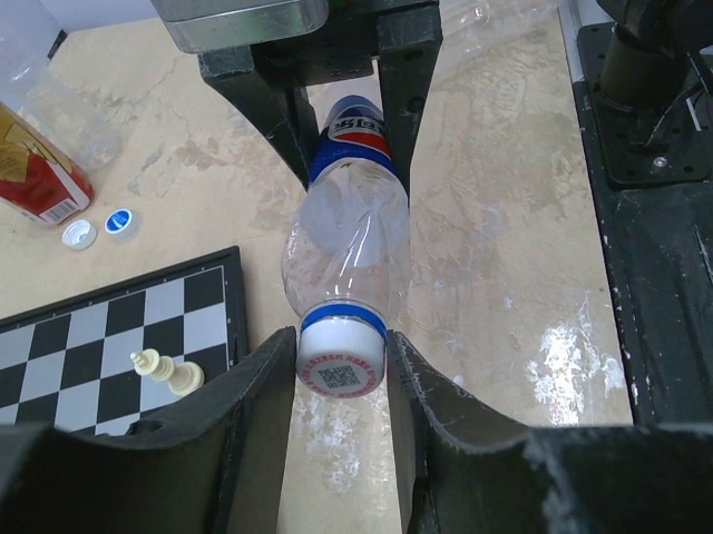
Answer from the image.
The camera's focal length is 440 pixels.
Q1. Compare the chessboard seen at [68, 375] and the white cap seen at [340, 353]: which is nearer the fingertips?
A1. The white cap.

